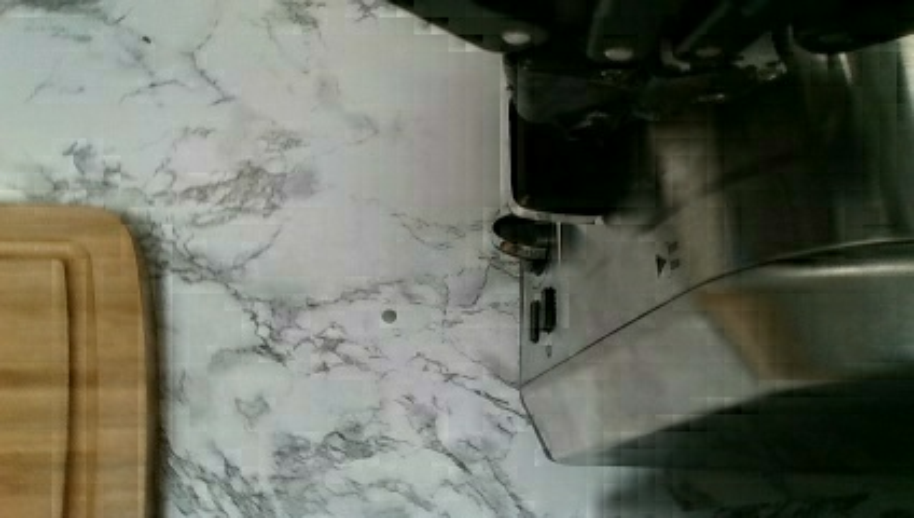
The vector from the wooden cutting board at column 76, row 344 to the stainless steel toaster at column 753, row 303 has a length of 9 inches.
